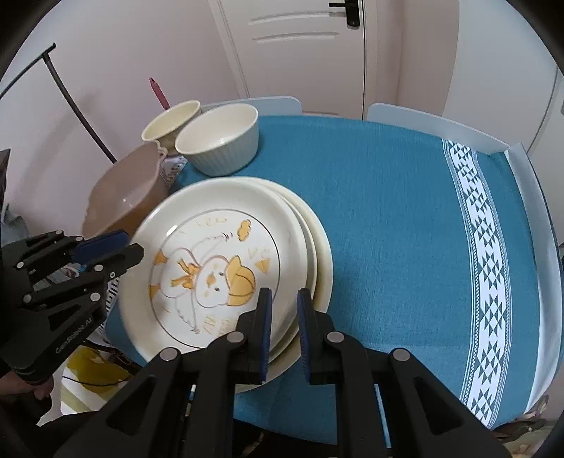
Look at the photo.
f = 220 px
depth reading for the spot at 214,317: 14.5 cm
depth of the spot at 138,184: 28.7 cm
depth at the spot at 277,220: 14.6 cm
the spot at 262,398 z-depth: 13.6 cm
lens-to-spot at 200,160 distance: 22.6 cm
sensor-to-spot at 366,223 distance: 19.1 cm
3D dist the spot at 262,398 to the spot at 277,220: 13.6 cm
